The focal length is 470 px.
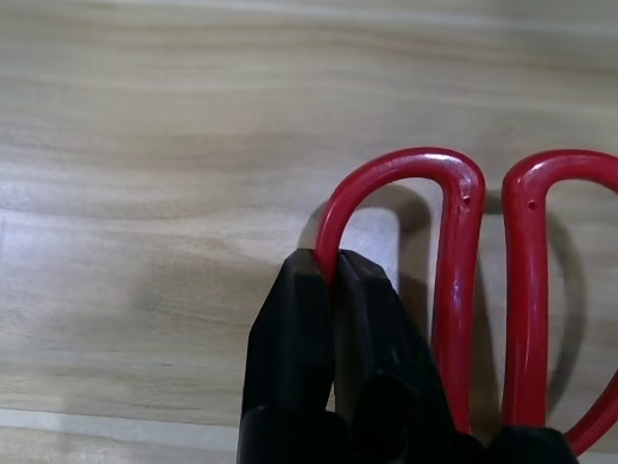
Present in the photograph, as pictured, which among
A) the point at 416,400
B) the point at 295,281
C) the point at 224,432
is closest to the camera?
the point at 416,400

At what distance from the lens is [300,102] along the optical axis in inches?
5.64

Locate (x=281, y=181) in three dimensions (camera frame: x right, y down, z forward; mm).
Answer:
(-9, -15, 139)

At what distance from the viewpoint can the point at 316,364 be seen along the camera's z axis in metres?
0.075

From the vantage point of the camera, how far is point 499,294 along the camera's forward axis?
0.137 metres

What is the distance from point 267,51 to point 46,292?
99mm

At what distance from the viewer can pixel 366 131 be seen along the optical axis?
0.141m

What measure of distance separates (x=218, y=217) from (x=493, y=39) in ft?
0.327

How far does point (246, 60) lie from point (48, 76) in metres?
0.064

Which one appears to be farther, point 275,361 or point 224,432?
point 224,432

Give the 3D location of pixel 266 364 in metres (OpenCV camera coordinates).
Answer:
(-0.007, 0.022, 0.078)

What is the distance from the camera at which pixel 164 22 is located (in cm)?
14.8

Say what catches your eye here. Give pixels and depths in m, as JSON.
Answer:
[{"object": "red-handled scissors", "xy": [525, 300], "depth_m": 0.103}]

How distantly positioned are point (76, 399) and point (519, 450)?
0.118 m

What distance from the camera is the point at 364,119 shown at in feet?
0.466

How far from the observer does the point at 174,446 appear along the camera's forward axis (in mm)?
128

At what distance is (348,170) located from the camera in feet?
0.457
